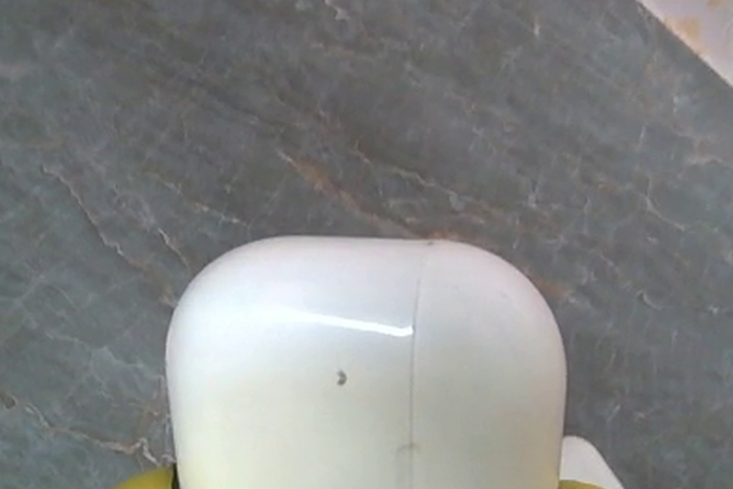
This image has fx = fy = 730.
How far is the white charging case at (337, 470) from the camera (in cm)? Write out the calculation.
Actual size ≈ 4.1 cm
Edges: (178, 470), (558, 470)
Apparent size = 558 − 178 = 380 px
Depth = focal length × actual size ÷ apparent size = 730 × 4.1 ÷ 380 = 7.9 cm
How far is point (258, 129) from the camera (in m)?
0.40
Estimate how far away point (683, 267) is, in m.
0.43
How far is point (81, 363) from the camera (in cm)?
31.6
